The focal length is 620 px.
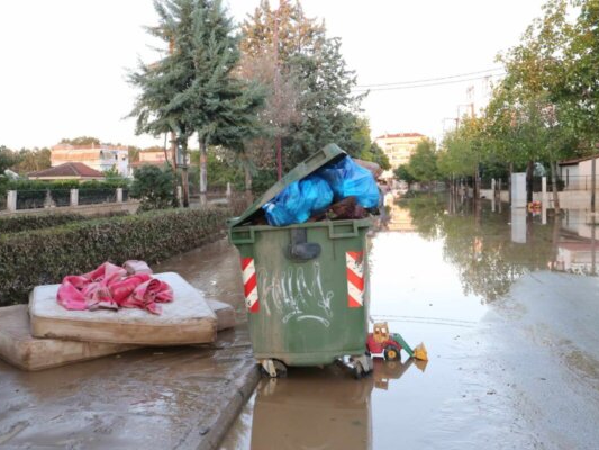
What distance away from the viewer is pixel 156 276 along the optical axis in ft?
24.1

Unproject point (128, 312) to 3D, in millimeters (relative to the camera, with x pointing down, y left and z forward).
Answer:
(807, 1583, 5744)

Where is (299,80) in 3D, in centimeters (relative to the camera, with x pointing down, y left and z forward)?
(-838, 0, 3623)

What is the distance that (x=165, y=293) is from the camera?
6219 millimetres

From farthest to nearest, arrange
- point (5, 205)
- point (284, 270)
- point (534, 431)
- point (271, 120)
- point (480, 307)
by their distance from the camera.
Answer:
point (271, 120)
point (5, 205)
point (480, 307)
point (284, 270)
point (534, 431)

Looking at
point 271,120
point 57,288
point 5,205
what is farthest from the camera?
point 271,120

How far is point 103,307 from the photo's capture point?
5.74m

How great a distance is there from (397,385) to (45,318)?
3077mm

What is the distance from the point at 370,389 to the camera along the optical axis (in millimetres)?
5227

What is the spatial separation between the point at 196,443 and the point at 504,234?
1747cm

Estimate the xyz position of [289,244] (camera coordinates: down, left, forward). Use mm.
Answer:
(167, 86, 5296)

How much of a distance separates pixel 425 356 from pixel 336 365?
2.80ft

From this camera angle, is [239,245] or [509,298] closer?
[239,245]

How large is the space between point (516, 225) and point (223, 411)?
69.0ft

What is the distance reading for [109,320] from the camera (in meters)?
5.54

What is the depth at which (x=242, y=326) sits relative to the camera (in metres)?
7.23

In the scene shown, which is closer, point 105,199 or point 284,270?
point 284,270

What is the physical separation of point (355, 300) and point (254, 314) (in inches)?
34.7

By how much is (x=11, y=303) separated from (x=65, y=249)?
4.71 feet

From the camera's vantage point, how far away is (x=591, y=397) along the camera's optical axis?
492cm

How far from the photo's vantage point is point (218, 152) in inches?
1459

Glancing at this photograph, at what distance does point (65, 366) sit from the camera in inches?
217

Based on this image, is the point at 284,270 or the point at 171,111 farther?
the point at 171,111
